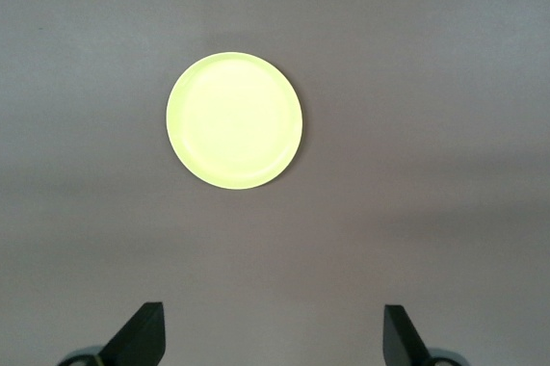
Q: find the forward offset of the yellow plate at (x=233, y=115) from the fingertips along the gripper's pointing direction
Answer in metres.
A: 0.364 m
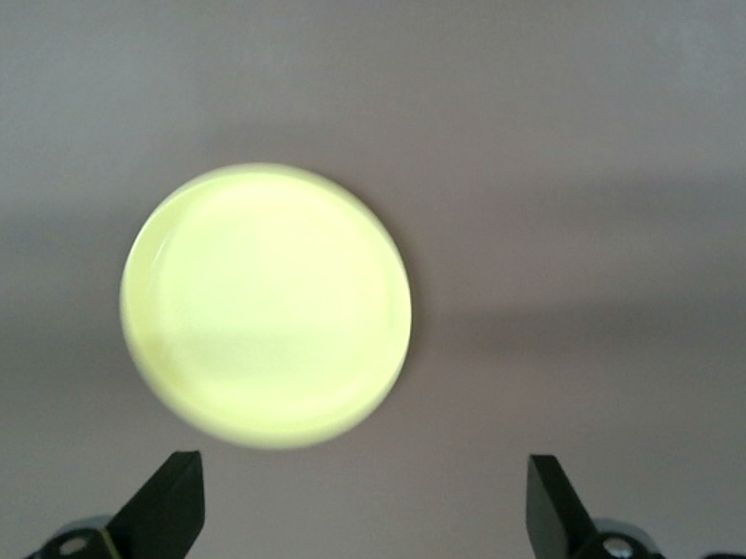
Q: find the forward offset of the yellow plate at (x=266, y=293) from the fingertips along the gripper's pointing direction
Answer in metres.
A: 0.200 m
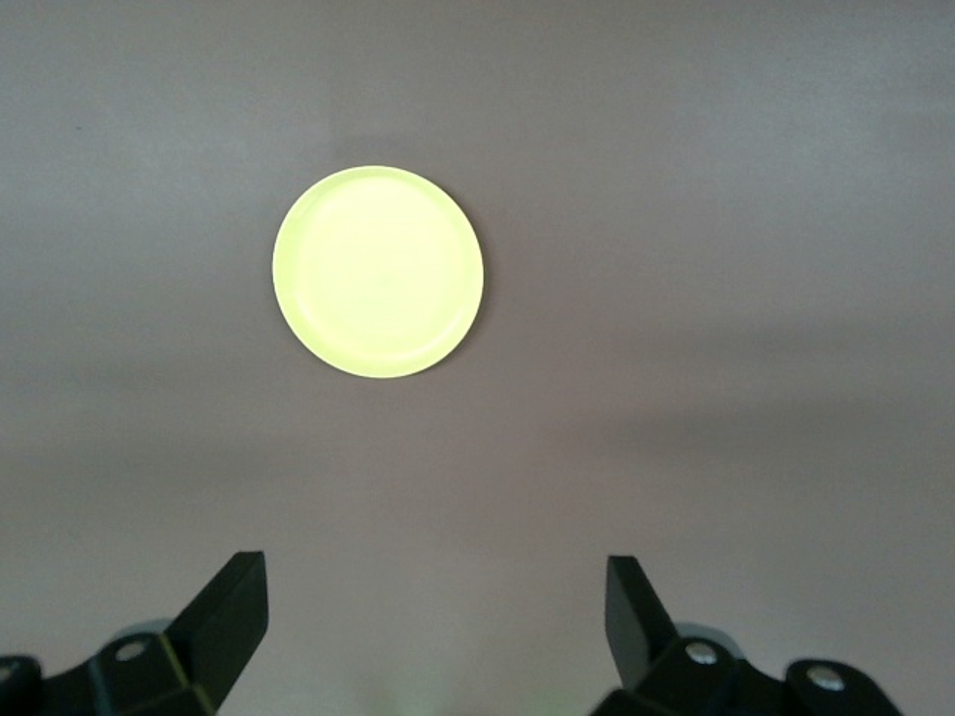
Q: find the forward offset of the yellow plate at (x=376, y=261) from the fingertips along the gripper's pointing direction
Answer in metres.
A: 0.364 m
